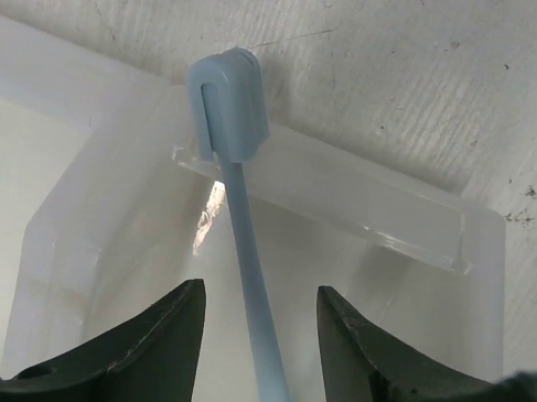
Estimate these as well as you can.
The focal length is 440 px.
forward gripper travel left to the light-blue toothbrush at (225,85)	0.7 in.
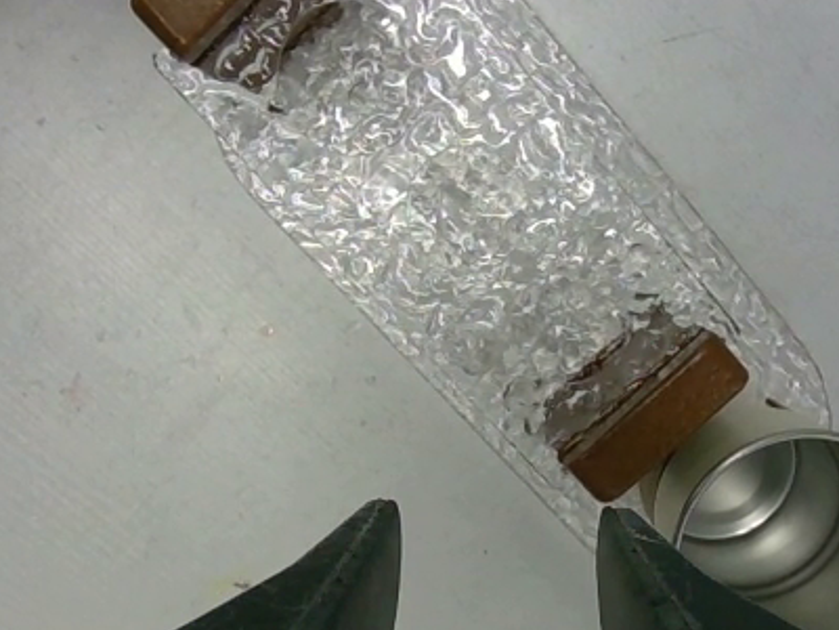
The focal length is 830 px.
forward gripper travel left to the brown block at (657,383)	3.3 in.
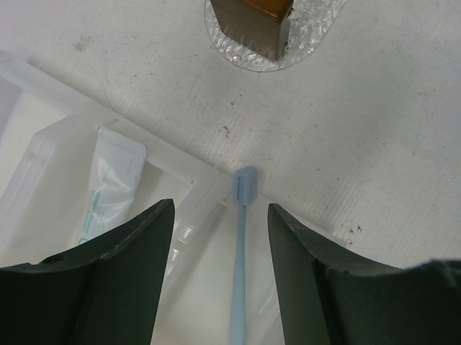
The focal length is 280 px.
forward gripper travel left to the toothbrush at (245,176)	2.0 in.
